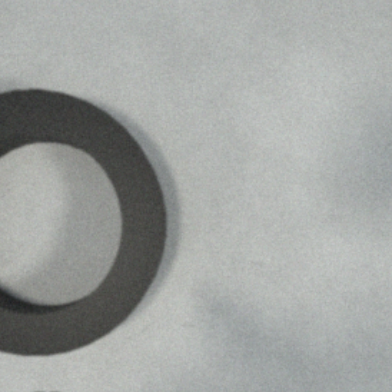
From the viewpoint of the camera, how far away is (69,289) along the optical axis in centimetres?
22.0

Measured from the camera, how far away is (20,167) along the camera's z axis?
0.22 metres

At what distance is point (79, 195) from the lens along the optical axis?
22.3 cm

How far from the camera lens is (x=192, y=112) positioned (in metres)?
0.23

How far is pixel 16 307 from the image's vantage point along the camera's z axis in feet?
0.67

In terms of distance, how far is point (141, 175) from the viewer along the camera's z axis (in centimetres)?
20.0

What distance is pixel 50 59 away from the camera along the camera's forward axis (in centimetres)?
22.6

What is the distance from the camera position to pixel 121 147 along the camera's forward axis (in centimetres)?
20.1

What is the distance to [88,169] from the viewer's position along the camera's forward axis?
224mm
